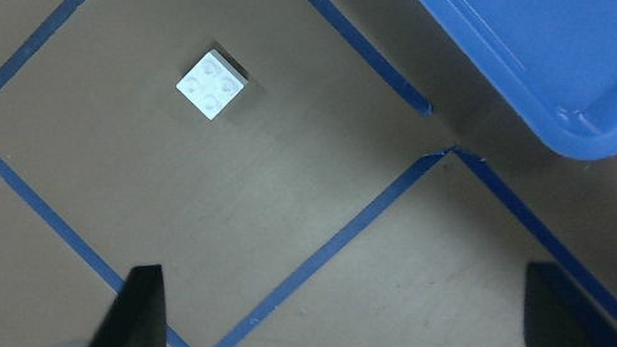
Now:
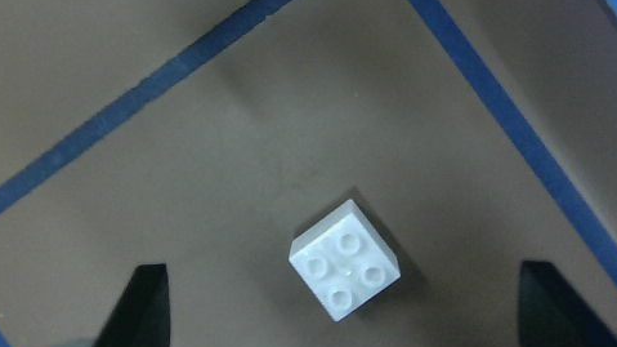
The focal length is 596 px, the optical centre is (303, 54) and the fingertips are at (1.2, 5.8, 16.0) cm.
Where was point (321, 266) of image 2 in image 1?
[195, 87]
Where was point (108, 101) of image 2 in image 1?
[53, 8]
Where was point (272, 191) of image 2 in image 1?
[165, 50]
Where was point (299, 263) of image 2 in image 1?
[182, 87]
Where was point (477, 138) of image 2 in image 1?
out of view
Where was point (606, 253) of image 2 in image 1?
[373, 59]
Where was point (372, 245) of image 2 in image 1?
[224, 70]
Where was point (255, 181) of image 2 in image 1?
[154, 45]
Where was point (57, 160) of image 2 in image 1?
[28, 51]
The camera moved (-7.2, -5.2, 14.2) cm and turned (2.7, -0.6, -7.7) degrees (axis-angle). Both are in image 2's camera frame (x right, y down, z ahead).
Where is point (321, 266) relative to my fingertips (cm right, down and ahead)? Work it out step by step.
Same point in image 1: (195, 87)
Lens distortion: small
Without the rotation = (195, 87) rotated by (-2.7, 0.6, 7.7) degrees = (196, 101)
Disparity in y = 101 - 266 = -165 px
Pixels from centre = 101 - 54 = 47 px
Depth = (focal length · move down - pixels from centre · move ahead) / disparity = (596 · (-5.2) - 47 · 14.2) / (-165) = (-3099.2 - 667.4) / (-165) = -3766.6 / (-165) = 22.8 cm
Right of the camera = (x - centre x) · depth / focal length = (321 - 303) · 22.8 / 596 = 0.7 cm
Down from the camera = (y - centre y) · depth / focal length = (266 - 54) · 22.8 / 596 = 8.1 cm
Offset = (right, down, depth) - fingertips = (0.7, 8.1, 22.8) - (1.2, 5.8, 16.0) = (-0.5, 2.3, 6.8) cm
Between the fingers? no
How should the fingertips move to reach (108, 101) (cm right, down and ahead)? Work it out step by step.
Same point in image 1: (53, 8)
Lens distortion: small
Without the rotation = (53, 8) rotated by (-2.7, 0.6, 7.7) degrees = (68, 4)
Disparity in y = 4 - 101 = -97 px
Pixels from centre = 4 - 54 = -50 px
Depth = (focal length · move down - pixels from centre · move ahead) / disparity = (596 · (-5.2) - (-50) · 14.2) / (-97) = (-3099.2 - (-710)) / (-97) = -2389.2 / (-97) = 24.6 cm
Right of the camera = (x - centre x) · depth / focal length = (108 - 303) · 24.6 / 596 = -8.0 cm
Down from the camera = (y - centre y) · depth / focal length = (101 - 54) · 24.6 / 596 = 1.9 cm
Offset = (right, down, depth) - fingertips = (-8.0, 1.9, 24.6) - (1.2, 5.8, 16.0) = (-9.2, -3.9, 8.6) cm
Between the fingers? no
